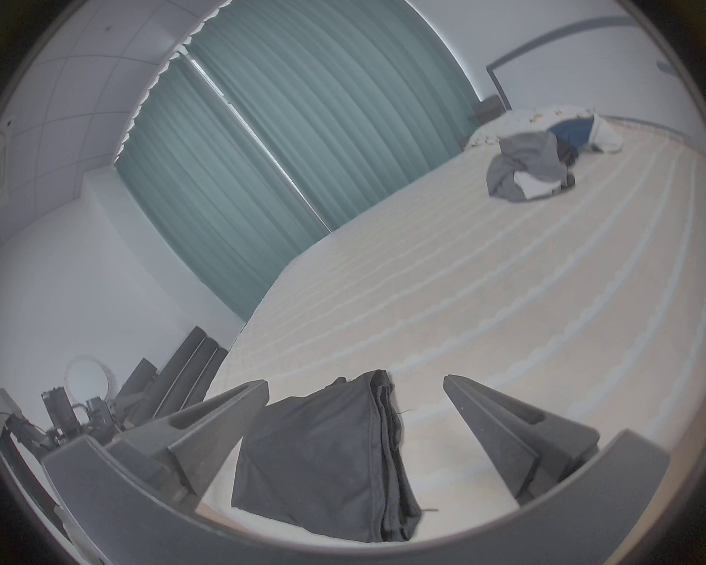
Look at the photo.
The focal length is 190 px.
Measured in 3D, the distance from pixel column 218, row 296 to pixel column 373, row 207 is 212.6 cm.
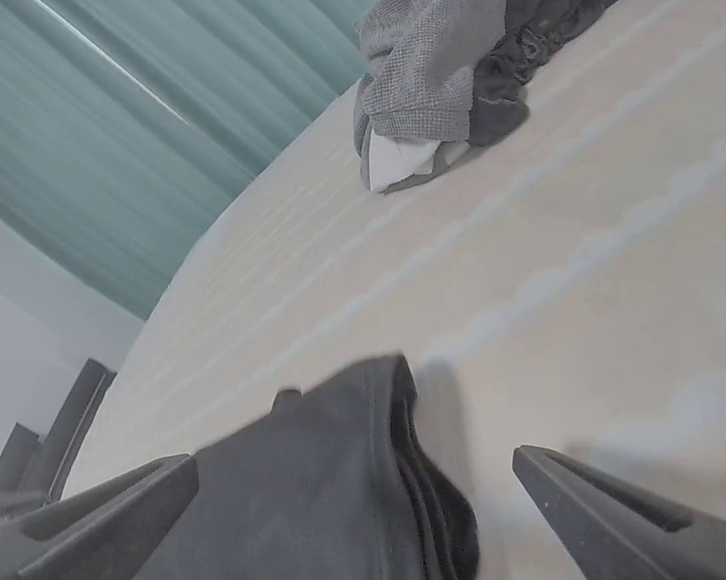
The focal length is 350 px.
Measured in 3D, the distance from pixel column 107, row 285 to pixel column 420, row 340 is 272.7 cm.
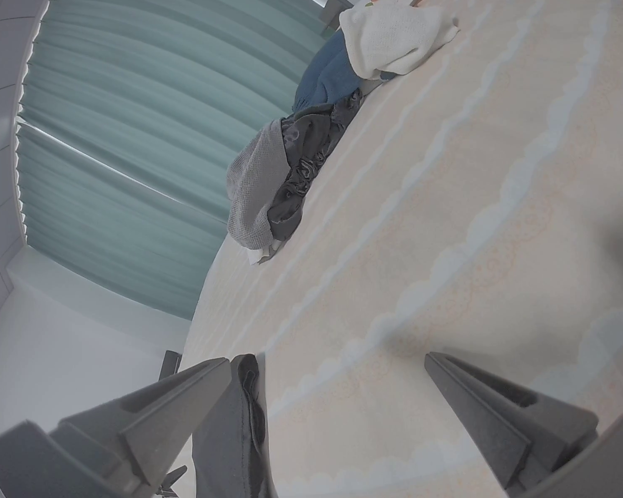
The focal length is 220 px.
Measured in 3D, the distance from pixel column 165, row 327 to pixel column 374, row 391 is 298.4 cm.
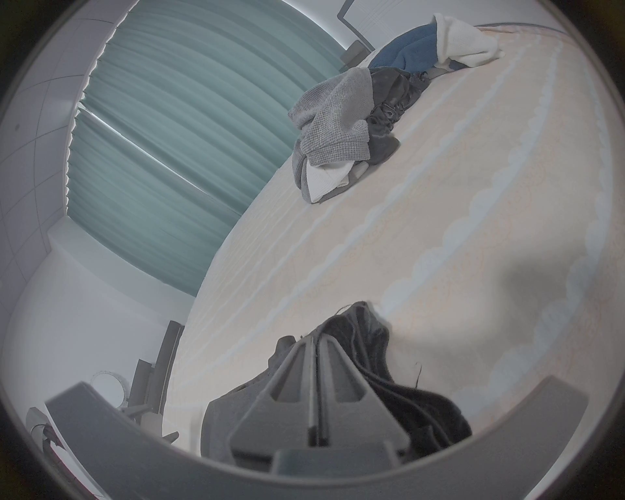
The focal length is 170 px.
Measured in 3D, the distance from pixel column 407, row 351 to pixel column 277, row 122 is 152.4 cm.
